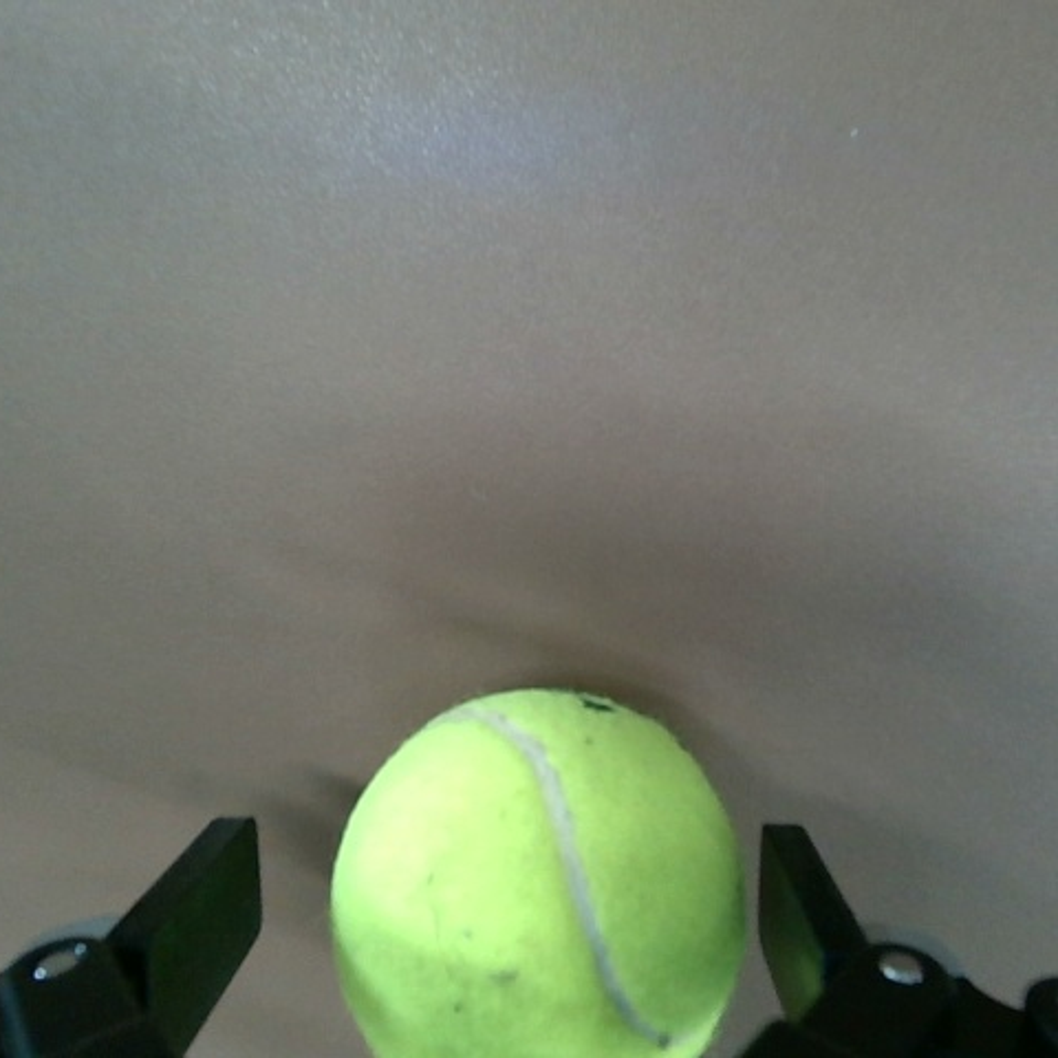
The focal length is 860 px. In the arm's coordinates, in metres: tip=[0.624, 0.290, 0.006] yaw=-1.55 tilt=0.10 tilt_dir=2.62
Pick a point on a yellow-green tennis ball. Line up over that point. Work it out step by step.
Yellow-green tennis ball: at (536, 882)
Spot straight below the gripper: (518, 842)
Error right in the image ~ 0.007 m
Error up in the image ~ 0.022 m, ignoring height (the point only appears below the landing spot because of the viewpoint)
Image right, in the arm's axes = (cos(yaw), sin(yaw)) = (cos(-1.55), sin(-1.55)) = (0.021, -1.000)
Image up, in the arm's axes = (-sin(yaw), cos(yaw)) = (1.000, 0.021)
Move = error right * image right + error up * image up = 0.007 * (0.021, -1.000) + 0.022 * (1.000, 0.021) = (0.022, -0.007) m
Target = tip + move = (0.624, 0.290) + (0.022, -0.007) = (0.646, 0.283) m
Distance to move = sqrt(0.022**2 + (-0.007)**2) = 0.023 m
Already lined up (within 0.02 m)? 0.023 >= 0.02, so no
